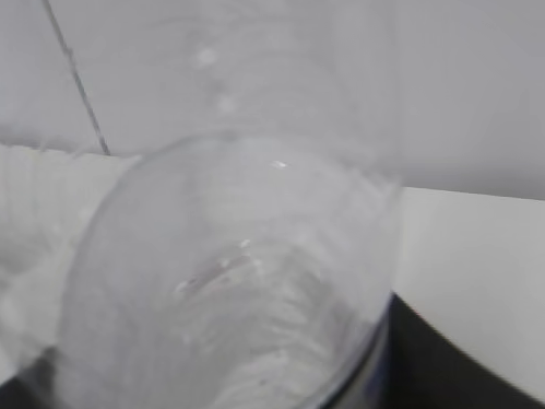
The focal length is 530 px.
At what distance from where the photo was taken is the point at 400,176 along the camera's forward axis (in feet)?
1.282

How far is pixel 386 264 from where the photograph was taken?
32.2 cm

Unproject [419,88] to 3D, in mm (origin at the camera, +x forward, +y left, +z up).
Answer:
(349, -95, 76)

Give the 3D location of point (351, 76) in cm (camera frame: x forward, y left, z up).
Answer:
(35.1, -5.2, 8.4)

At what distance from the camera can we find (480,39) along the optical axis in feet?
1.035

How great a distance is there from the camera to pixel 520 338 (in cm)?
26.8

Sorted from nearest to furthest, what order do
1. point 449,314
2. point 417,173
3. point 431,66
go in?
point 449,314 < point 431,66 < point 417,173

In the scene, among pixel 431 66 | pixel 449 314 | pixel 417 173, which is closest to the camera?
pixel 449 314

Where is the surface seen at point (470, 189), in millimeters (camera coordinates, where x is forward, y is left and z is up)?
(381, -138, 11)

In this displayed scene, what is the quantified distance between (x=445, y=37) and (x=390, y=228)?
12.0cm

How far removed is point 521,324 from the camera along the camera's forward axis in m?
0.274

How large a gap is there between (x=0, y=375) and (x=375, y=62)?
0.298m

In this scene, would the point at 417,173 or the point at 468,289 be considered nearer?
the point at 468,289

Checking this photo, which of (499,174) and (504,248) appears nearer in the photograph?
(504,248)

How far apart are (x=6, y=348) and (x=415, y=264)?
256mm

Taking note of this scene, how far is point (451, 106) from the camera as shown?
34.8 centimetres

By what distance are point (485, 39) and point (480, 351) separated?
6.86 inches

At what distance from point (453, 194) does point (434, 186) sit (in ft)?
0.090

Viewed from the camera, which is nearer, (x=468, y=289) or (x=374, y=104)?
(x=468, y=289)

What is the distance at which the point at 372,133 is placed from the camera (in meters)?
0.367

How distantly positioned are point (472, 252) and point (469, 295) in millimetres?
35

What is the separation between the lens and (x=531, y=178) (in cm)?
35.7

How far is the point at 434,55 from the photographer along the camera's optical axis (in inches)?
13.07
